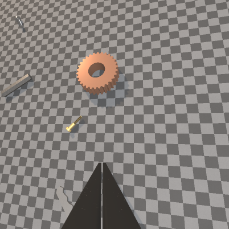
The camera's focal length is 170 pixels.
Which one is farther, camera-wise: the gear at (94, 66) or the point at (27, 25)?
The point at (27, 25) lies farther out.
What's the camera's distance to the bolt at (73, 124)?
The depth is 15.1 centimetres.
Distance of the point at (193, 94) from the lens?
15.0 centimetres from the camera.
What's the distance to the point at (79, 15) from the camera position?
Looks like 20.2 centimetres.
